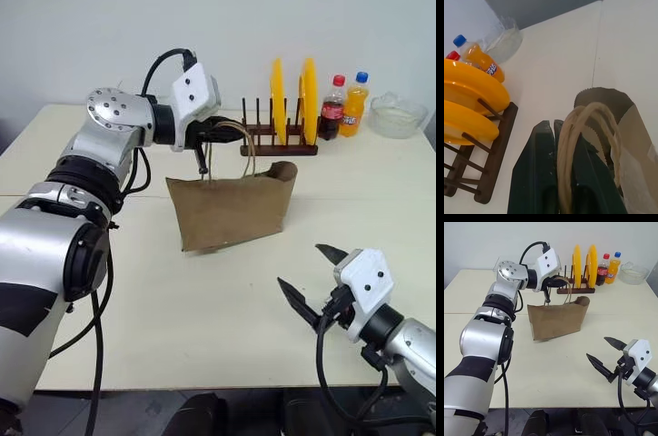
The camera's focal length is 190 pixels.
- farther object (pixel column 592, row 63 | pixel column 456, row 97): pixel column 592, row 63
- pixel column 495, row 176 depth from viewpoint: 13.3 in
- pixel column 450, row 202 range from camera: 14.1 in
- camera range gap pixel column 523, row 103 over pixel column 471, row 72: 5.2 in
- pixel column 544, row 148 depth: 2.6 in
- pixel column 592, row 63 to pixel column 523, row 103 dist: 6.6 in
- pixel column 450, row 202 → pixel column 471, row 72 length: 10.3 in
